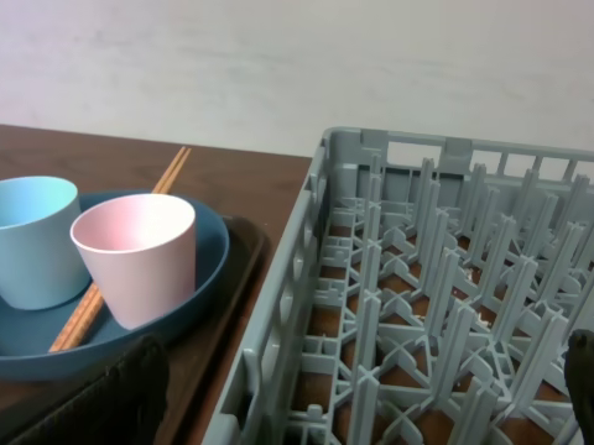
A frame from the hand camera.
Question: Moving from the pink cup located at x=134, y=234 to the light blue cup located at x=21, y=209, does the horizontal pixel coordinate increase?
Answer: no

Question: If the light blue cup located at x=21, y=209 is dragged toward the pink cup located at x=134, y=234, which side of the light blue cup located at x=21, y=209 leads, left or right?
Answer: right

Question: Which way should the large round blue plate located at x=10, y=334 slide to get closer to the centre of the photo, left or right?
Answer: right

